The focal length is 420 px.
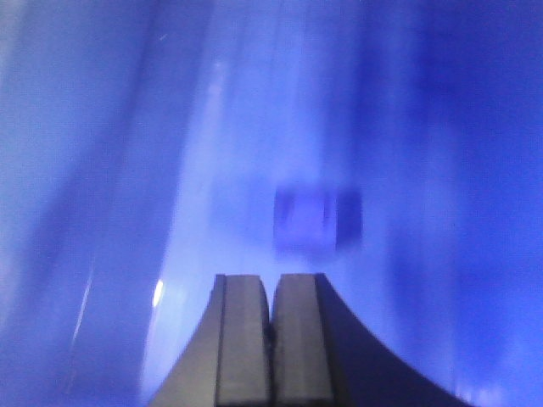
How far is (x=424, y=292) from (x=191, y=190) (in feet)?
0.669

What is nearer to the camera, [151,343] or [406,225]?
[151,343]

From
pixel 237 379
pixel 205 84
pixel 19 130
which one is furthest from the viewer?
pixel 205 84

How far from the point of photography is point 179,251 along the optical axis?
33.6 centimetres

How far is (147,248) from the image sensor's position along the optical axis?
337 mm

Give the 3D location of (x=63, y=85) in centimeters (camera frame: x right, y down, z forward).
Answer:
(-14.8, -7.4, 30.1)

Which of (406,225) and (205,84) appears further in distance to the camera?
(205,84)

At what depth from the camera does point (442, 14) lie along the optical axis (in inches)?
17.09

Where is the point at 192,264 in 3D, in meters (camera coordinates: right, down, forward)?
(-0.063, 0.059, 0.328)

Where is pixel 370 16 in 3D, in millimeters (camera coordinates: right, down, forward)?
(99, -175, 431)

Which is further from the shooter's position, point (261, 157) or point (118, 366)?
point (261, 157)

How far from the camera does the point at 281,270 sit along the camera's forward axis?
309 mm

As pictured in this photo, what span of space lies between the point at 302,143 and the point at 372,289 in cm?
14.1

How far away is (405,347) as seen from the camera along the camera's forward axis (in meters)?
0.303

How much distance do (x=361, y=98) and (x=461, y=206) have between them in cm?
13.2

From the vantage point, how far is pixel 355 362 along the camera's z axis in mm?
73

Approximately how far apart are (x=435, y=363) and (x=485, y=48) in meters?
0.267

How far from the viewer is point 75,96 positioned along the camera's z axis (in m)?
0.317

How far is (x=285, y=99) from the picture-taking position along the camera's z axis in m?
0.397

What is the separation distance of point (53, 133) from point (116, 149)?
6.9cm

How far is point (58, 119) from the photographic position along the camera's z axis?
301 millimetres

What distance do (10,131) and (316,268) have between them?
0.218m

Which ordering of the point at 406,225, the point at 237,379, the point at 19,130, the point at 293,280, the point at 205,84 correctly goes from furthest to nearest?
the point at 205,84 > the point at 406,225 > the point at 19,130 > the point at 293,280 > the point at 237,379
